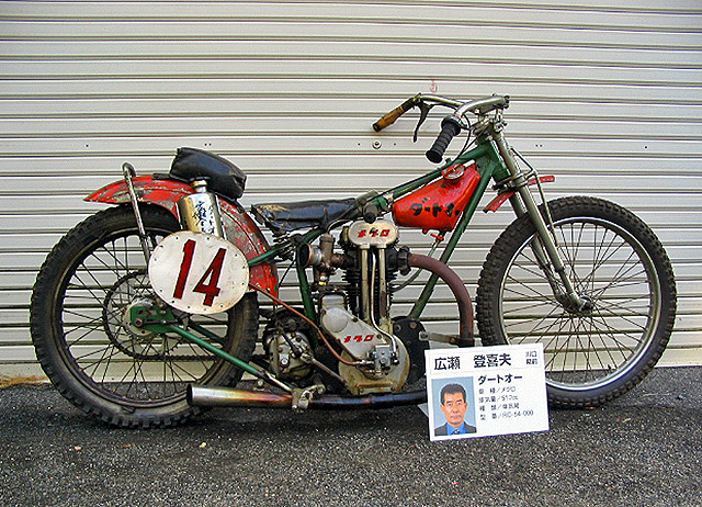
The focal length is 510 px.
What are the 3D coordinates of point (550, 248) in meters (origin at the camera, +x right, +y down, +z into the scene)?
(0.90, -0.02, 2.32)

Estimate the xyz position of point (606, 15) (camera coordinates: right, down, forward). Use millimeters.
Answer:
(1463, -1363, 2941)

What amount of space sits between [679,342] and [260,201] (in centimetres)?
260

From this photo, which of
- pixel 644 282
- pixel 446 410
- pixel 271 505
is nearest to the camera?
pixel 271 505

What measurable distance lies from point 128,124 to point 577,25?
2.58 m

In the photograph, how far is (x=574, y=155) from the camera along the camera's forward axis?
2.96m

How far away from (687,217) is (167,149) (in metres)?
3.02

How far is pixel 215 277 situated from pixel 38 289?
0.76 m

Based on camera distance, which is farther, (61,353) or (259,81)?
(259,81)

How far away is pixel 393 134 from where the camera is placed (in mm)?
2879

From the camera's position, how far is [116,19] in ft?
9.06

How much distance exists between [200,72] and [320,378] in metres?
1.77

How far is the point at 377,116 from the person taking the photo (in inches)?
113

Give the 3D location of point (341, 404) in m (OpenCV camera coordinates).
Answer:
(-0.04, 0.61, 2.09)

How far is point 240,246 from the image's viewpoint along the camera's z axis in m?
2.17

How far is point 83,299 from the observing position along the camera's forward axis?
280 centimetres

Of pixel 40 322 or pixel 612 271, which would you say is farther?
pixel 612 271

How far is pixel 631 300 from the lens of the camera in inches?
118

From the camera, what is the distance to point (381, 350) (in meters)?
2.09

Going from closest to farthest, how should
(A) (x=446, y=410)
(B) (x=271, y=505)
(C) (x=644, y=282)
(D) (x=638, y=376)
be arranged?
(B) (x=271, y=505) → (A) (x=446, y=410) → (D) (x=638, y=376) → (C) (x=644, y=282)

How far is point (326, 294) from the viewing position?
215cm

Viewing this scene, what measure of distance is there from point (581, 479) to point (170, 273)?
1.67 metres
